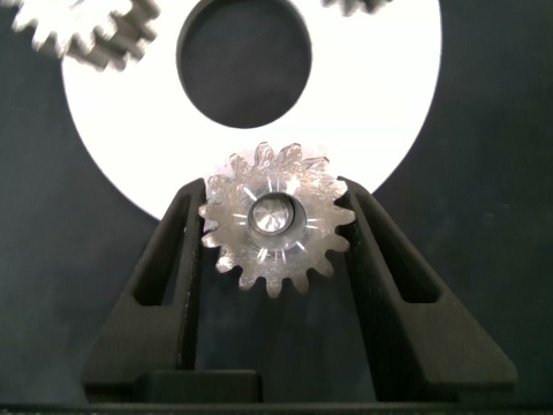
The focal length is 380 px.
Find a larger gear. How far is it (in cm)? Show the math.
Location: (271, 212)
Edge pixels: (210, 226), (349, 210)
Span in pixels = sqrt((349 - 210)**2 + (226 - 210)**2) = 140 px
True span ~ 3.8 cm
Depth = focal length * true span / span in pixels = 380 * 3.8 / 140 = 10.3 cm
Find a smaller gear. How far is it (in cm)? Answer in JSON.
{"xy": [97, 30], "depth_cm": 11.6}
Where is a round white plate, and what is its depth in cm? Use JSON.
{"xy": [158, 145], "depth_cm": 14.5}
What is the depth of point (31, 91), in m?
0.150
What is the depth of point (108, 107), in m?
0.144
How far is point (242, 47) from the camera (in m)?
0.140
